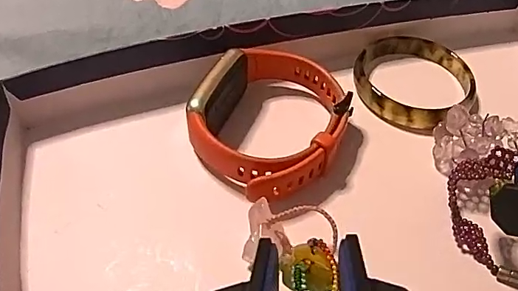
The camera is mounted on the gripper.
Question: Please say whether the orange watch is too wide for gripper fingers that open to 1 inch.
Answer: Yes.

Question: For a robot that picked up the shallow pink-lined tray at (102, 239), which way would it carry it to reach the orange watch, left or right in the frame?
Answer: Right.

Question: If someone slid the shallow pink-lined tray at (102, 239) over to the orange watch, would it travel up or down in the frame?
Answer: Up.

